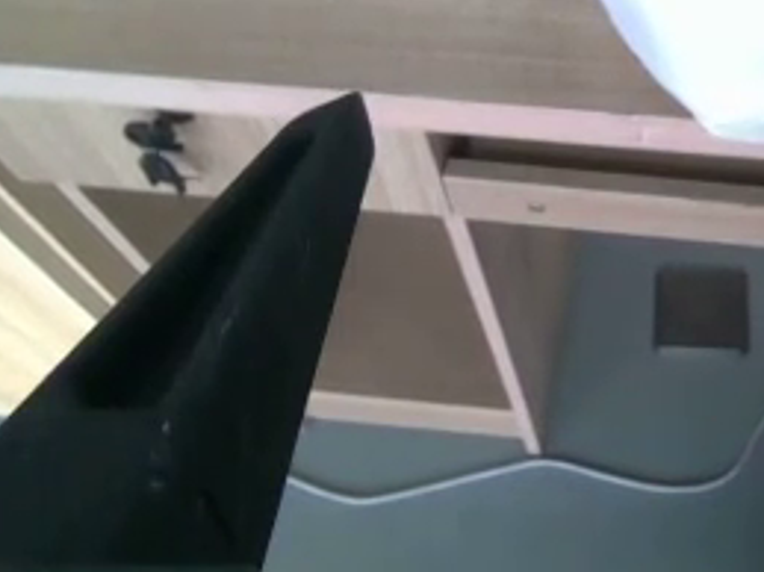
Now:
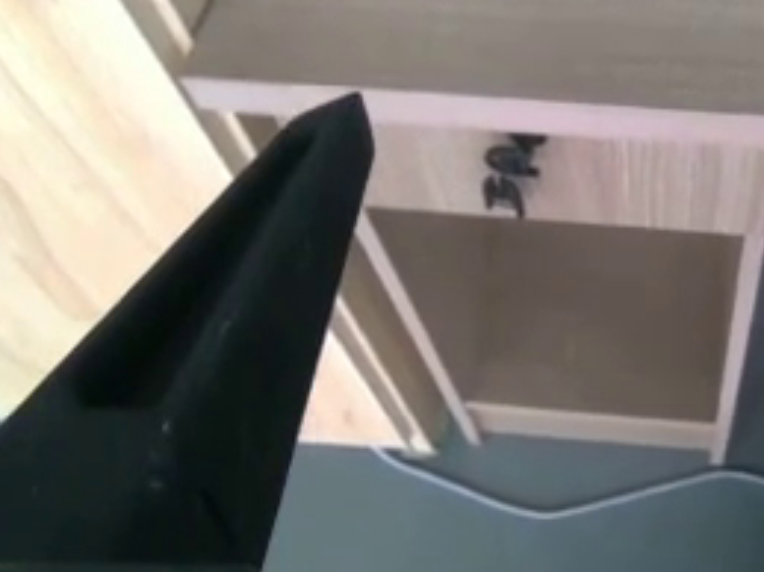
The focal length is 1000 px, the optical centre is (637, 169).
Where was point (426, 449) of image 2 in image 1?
hidden
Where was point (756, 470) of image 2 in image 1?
[575, 459]
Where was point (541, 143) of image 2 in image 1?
[187, 119]
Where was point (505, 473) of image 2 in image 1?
[312, 456]
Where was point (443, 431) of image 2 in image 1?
hidden
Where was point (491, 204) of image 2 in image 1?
[154, 181]
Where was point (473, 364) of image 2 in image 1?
hidden
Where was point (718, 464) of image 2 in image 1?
[535, 453]
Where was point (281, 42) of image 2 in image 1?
out of view
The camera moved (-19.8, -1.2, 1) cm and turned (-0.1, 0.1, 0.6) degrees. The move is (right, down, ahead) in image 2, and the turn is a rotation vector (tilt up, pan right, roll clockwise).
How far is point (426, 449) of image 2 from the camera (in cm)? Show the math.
Match in image 1: hidden, so can't triangulate
Depth by eye ≈ 107.5 cm
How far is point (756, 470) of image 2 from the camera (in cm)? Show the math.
Match in image 1: (575, 459)
Lens distortion: small
With the camera's turn undone = (575, 459) rotated by (0.1, -0.1, -0.6) degrees = (576, 458)
Parallax in x = 576 - 756 = -180 px
Pixels from centre = 576 - 637 = -61 px
Depth = (focal length * move right - pixels from centre * move ahead) / parallax = (1000 * (-19.8) - (-61) * 1) / (-180) = (-19800 - (-61)) / (-180) = -19739 / (-180) = 109.7 cm
